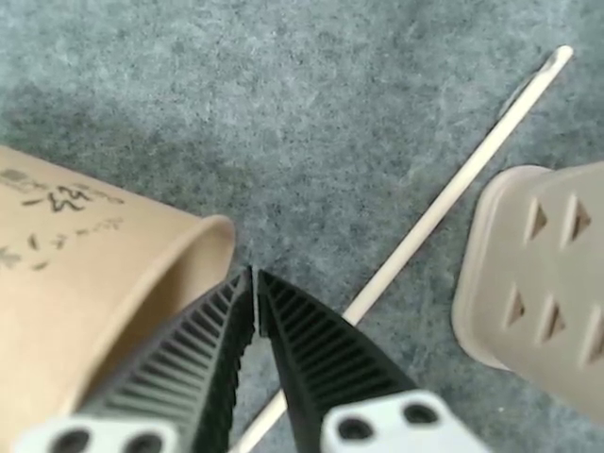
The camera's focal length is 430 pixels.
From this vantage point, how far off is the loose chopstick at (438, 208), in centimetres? 15.5 cm
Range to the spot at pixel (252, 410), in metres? 0.153 m
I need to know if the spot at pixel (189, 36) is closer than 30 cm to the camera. Yes
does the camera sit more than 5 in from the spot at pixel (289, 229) Yes
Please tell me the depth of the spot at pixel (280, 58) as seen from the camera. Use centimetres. 14.9 cm
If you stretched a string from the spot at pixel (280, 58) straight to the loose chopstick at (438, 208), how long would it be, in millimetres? 77 mm
